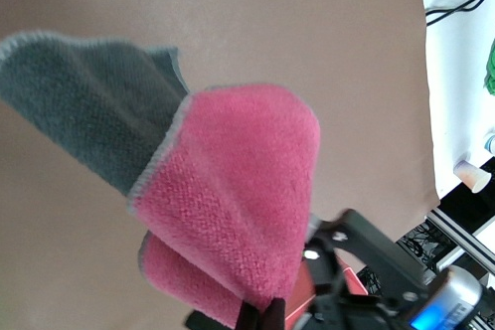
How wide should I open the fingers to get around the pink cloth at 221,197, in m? 0.069 m.
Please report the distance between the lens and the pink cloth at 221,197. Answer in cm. 14.8 cm.
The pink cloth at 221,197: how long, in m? 0.103 m.
